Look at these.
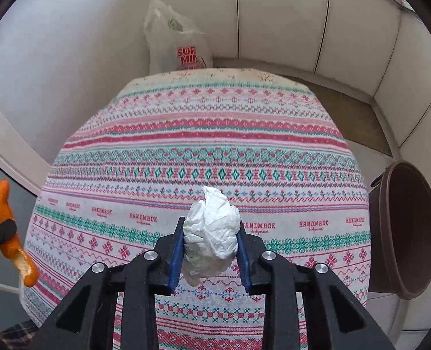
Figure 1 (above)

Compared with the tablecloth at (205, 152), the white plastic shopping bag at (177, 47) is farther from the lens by 0.341 m.
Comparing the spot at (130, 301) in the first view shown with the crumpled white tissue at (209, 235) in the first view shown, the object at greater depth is the crumpled white tissue at (209, 235) in the first view shown.
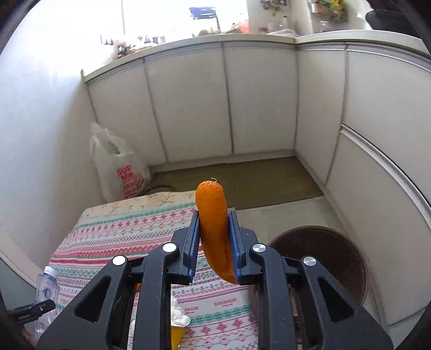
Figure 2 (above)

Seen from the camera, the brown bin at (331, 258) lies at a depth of 0.308 m.
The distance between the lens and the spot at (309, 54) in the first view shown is 0.635 m.
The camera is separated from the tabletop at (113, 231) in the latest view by 0.407 m.
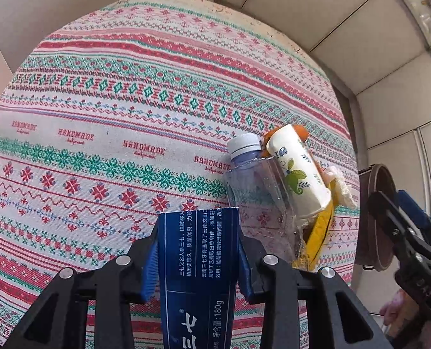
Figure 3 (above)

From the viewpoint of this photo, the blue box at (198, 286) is 0.086 m away.
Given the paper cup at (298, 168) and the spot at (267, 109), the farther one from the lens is the spot at (267, 109).
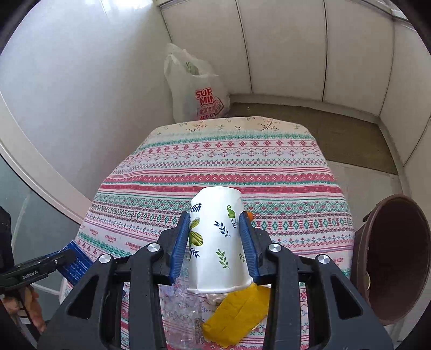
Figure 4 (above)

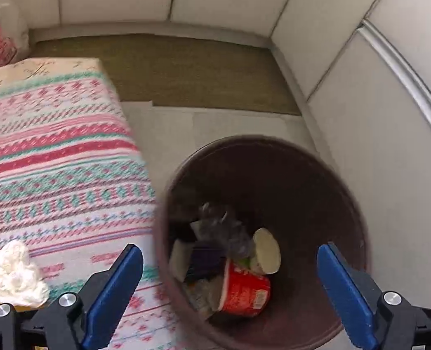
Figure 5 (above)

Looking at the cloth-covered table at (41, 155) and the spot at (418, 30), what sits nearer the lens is the cloth-covered table at (41, 155).
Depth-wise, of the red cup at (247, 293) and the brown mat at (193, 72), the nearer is the red cup.
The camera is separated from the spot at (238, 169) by 0.346 m.
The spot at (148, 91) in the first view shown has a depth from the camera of 0.366 m.
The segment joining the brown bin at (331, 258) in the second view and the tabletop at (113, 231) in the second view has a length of 0.610 m.
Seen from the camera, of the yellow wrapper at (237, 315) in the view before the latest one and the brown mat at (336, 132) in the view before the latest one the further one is the brown mat.
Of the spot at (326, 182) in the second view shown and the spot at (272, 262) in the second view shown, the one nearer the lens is the spot at (272, 262) in the second view shown.
